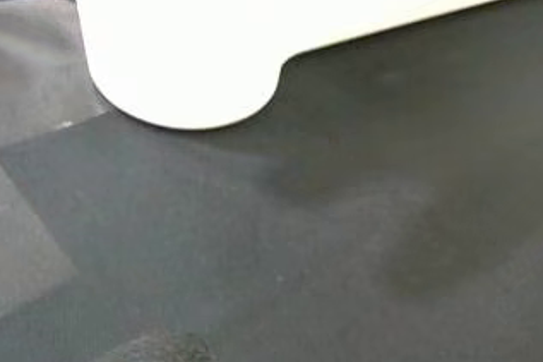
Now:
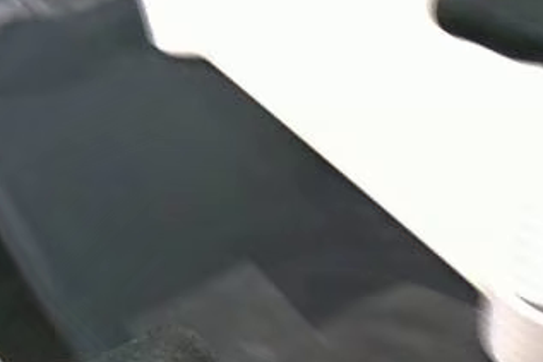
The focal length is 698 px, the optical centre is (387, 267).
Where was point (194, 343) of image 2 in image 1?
on the gripper
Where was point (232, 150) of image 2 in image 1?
out of view
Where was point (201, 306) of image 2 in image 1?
out of view
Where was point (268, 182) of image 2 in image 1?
out of view
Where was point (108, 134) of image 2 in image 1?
out of view
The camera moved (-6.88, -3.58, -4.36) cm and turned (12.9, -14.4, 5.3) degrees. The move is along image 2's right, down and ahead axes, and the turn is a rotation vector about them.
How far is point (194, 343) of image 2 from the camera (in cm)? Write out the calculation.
Same point in image 1: it moves with the camera, so can't triangulate
Depth ≈ 9.7 cm
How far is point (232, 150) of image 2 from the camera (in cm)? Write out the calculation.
Same point in image 1: out of view, so can't triangulate
Depth ≈ 38.1 cm
